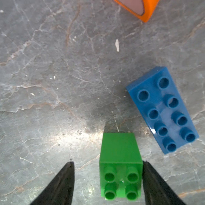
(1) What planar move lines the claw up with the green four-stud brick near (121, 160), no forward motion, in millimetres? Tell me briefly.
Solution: Adjust 9 mm right and 13 mm up.
